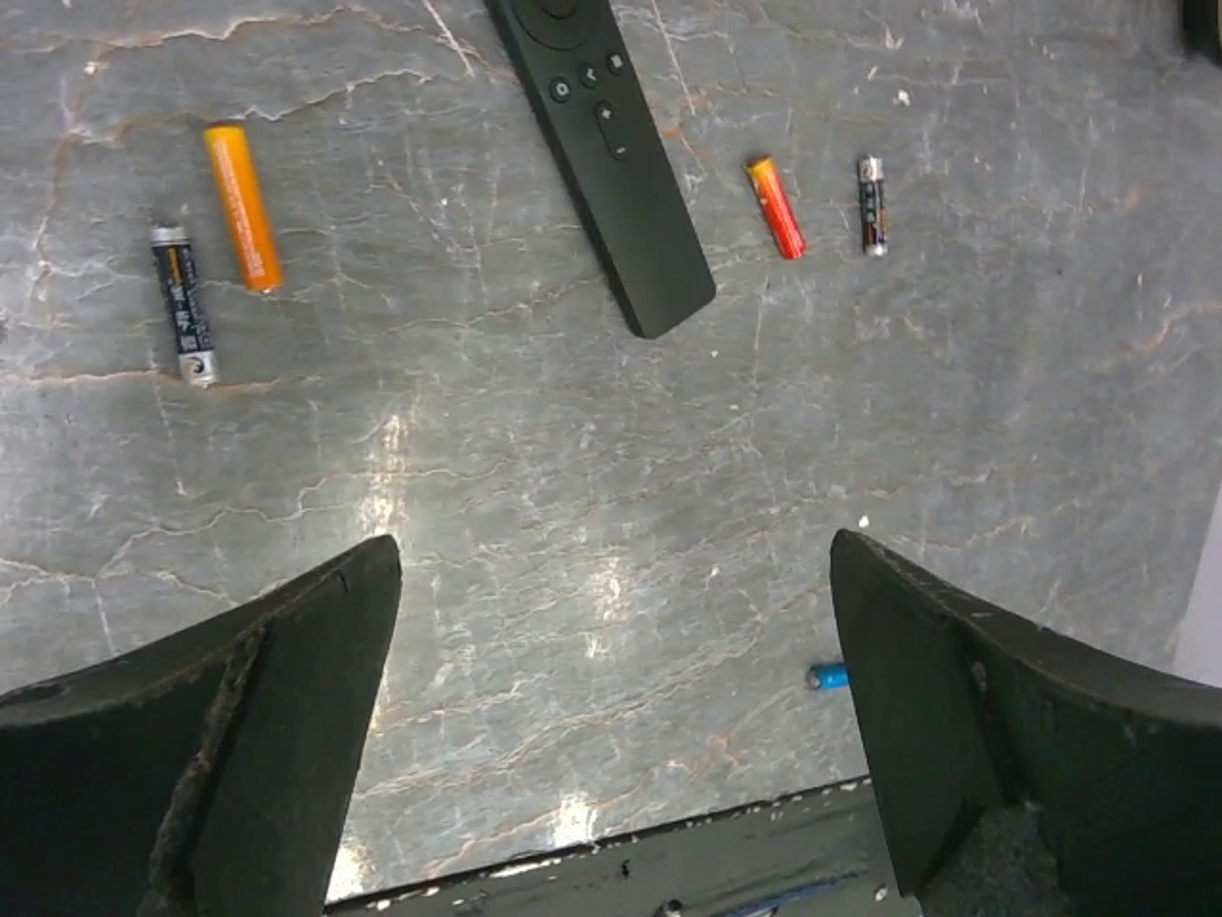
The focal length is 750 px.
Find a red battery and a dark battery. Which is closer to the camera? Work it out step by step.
Red battery: at (776, 207), depth ≈ 30.4 cm
Dark battery: at (869, 207), depth ≈ 33.6 cm
Compare the depths: 30.4 < 33.6
Closer to the camera: red battery
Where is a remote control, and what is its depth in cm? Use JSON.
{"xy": [611, 153], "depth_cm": 25.4}
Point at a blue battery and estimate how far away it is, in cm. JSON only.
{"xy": [829, 673], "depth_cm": 39.2}
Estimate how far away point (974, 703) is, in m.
0.086
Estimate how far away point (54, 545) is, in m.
0.202
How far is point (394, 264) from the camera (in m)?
0.236
